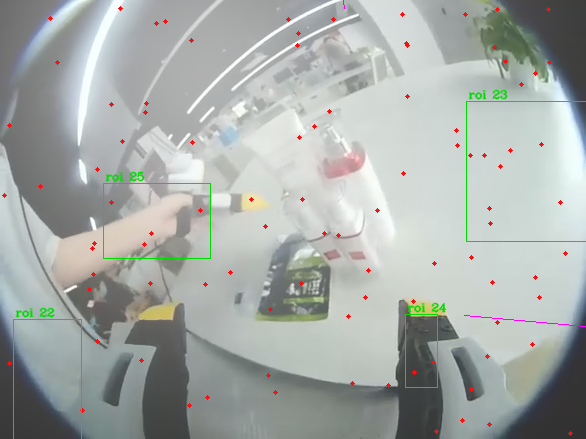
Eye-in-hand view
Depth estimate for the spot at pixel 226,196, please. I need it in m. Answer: 0.324 metres
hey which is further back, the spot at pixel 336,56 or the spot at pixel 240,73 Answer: the spot at pixel 240,73
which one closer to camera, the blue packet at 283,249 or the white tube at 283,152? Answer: the white tube
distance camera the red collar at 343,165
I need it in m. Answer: 0.155 metres
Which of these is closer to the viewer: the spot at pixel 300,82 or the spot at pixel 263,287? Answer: the spot at pixel 263,287
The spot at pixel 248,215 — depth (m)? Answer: 0.531 metres
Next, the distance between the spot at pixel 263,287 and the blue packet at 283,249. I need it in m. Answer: 0.075 metres
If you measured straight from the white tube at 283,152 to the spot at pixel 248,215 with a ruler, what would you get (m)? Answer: 0.376 metres
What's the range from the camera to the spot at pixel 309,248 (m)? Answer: 0.295 metres
